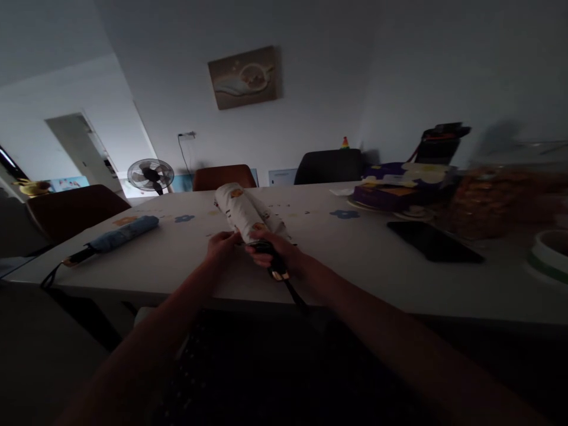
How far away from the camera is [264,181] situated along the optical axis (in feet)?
6.425

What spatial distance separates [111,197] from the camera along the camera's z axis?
871mm

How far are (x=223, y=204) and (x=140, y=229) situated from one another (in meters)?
0.357

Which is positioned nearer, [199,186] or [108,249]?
[108,249]

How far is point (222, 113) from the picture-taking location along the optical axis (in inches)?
62.60

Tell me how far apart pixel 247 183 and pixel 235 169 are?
149 mm

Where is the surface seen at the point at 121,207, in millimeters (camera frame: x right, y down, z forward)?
(-1027, -47, 946)

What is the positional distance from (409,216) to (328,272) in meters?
0.404

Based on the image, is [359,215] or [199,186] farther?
[199,186]

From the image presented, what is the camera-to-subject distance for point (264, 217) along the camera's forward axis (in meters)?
0.381

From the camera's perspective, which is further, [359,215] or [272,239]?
[359,215]

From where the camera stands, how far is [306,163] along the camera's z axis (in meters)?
1.534

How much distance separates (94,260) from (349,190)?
90.5cm

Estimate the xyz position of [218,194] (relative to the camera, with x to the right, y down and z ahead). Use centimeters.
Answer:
(-14.8, -5.5, 39.5)

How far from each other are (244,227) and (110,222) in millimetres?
683

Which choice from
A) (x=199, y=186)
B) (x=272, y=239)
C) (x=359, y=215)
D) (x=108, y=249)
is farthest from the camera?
(x=199, y=186)

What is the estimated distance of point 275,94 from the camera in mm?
1540

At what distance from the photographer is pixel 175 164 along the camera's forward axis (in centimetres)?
181.9

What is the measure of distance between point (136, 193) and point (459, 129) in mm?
5045

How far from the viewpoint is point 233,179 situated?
3.796 ft

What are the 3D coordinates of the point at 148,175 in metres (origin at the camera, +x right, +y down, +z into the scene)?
(-1.334, -0.504, 1.551)

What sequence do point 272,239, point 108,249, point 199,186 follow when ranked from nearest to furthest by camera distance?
point 272,239
point 108,249
point 199,186

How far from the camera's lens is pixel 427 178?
583mm
